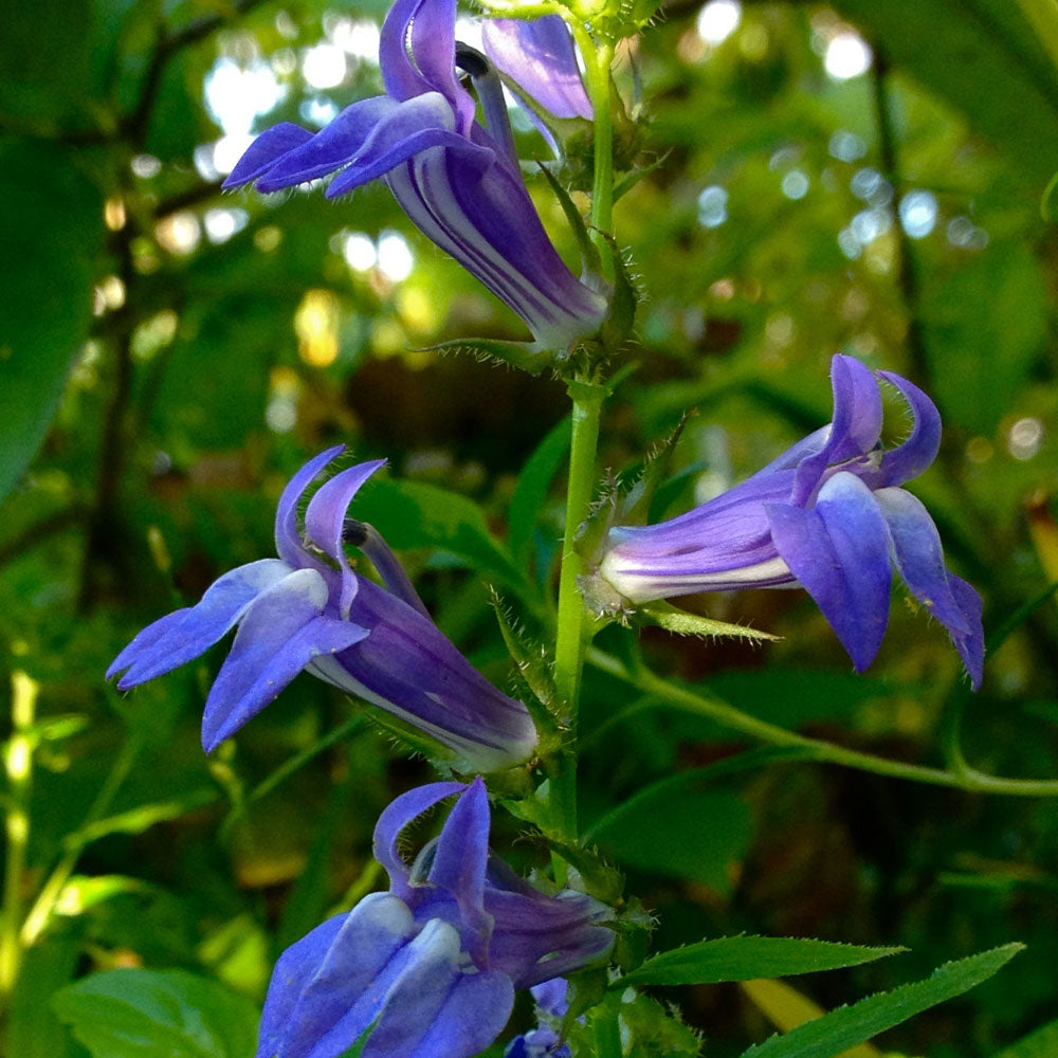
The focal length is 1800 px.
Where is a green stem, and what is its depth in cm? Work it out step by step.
Position in the image: (581, 457)
Opposite edges: (562, 838), (600, 44)
Apparent span = sqrt((600 - 562)**2 + (838 - 44)**2) = 795 px
Actual span ~ 5.0 cm
Depth = focal length * actual span / apparent span = 1800 * 5.0 / 795 = 11.3 cm
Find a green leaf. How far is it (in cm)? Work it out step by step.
Position in the image: (748, 960)
Opposite edges: (615, 981), (905, 949)
Apparent span = sqrt((905 - 615)**2 + (981 - 949)**2) = 292 px
Actual span ~ 1.6 cm
Depth = focal length * actual span / apparent span = 1800 * 1.6 / 292 = 9.9 cm
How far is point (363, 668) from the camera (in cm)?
10.9
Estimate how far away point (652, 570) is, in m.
0.111
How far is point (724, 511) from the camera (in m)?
0.112
